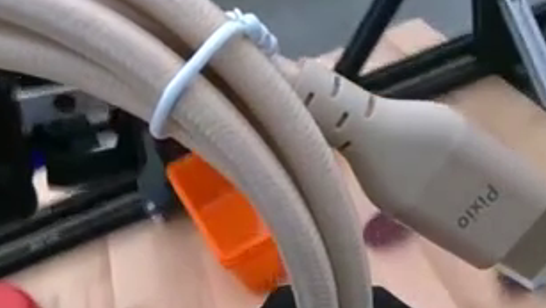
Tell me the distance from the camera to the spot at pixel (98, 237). approx. 628 millimetres
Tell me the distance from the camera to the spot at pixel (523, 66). approx. 635 millimetres
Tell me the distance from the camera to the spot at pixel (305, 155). approx. 85 millimetres
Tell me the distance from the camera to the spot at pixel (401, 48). approx. 768 millimetres
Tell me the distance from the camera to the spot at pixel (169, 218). approx. 621 millimetres
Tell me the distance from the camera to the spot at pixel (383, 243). approx. 511 millimetres
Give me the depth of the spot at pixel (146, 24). approx. 83 millimetres
